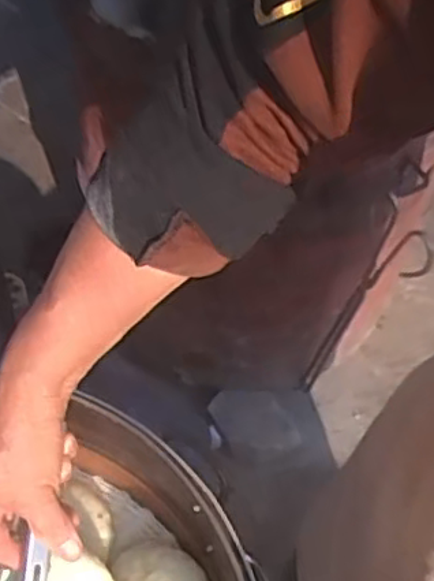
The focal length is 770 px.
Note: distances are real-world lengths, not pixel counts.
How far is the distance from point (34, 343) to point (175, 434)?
0.911 m

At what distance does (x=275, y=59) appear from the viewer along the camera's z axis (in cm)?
33.6

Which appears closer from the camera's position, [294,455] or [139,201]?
[139,201]

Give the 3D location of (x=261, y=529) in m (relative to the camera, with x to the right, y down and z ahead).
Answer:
(0.076, 0.409, 1.293)

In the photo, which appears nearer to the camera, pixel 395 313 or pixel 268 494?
pixel 268 494

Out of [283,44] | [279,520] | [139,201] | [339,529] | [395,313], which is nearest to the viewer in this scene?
[283,44]

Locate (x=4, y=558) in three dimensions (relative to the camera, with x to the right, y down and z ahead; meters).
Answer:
(-0.147, 0.186, 0.506)

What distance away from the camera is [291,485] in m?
1.311

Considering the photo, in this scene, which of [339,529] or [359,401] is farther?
[359,401]

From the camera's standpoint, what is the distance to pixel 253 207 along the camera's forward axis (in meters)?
0.436

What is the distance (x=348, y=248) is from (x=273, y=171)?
0.749 metres

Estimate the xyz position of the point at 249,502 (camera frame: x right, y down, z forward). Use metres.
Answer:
(0.055, 0.362, 1.294)

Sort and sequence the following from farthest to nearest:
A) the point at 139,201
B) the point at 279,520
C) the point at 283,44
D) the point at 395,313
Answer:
1. the point at 395,313
2. the point at 279,520
3. the point at 139,201
4. the point at 283,44

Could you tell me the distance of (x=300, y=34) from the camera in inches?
12.93

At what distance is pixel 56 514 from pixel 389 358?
1.097 meters

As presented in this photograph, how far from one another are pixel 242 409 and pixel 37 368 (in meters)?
0.937

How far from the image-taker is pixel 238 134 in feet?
1.283

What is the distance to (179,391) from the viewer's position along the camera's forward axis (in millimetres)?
1364

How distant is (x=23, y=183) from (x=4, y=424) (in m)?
1.312

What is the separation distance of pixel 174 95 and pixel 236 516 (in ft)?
3.323

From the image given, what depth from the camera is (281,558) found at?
4.228 feet

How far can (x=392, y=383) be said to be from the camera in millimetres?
1471

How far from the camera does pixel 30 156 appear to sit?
1751 mm
